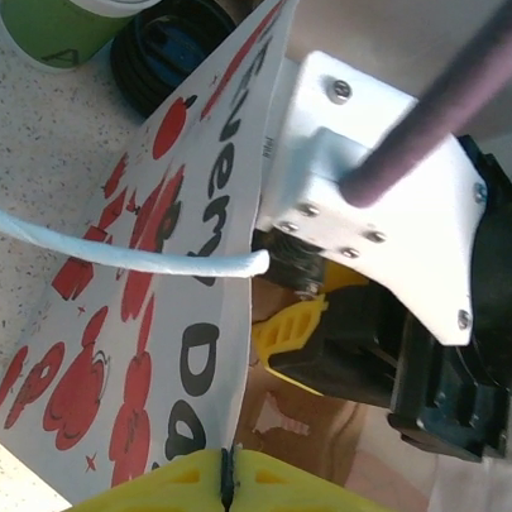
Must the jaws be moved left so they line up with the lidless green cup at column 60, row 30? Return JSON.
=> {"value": true}
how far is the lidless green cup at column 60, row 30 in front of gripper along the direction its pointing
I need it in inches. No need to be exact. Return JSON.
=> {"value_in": 10}
